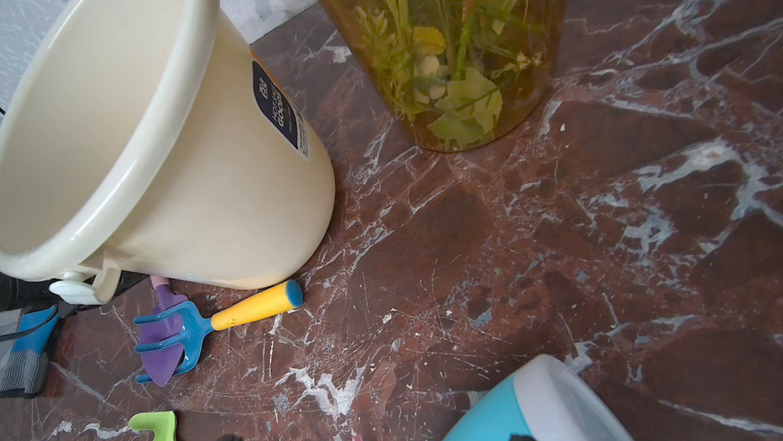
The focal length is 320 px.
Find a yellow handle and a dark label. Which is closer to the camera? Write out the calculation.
Yellow handle: at (279, 299), depth ~ 29.4 cm
Dark label: at (273, 103), depth ~ 21.8 cm
Comparison: 21.8 < 29.4
Closer: dark label
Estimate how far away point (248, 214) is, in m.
0.221
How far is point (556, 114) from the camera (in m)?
0.250
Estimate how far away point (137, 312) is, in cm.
41.8
